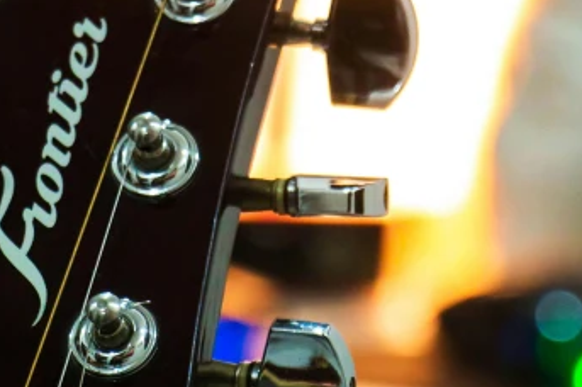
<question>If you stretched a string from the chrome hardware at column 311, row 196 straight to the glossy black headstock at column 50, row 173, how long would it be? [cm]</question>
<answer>It's about 4 cm.</answer>
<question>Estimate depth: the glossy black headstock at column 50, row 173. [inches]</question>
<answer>I'd estimate 13 in.</answer>
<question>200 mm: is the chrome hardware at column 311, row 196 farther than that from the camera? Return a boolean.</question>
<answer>True</answer>
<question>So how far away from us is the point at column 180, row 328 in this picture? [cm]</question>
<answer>Its depth is about 33 cm.</answer>
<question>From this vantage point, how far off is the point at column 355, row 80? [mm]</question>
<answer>Approximately 338 mm.</answer>
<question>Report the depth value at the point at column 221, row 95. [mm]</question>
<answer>The camera is 335 mm from the point at column 221, row 95.</answer>
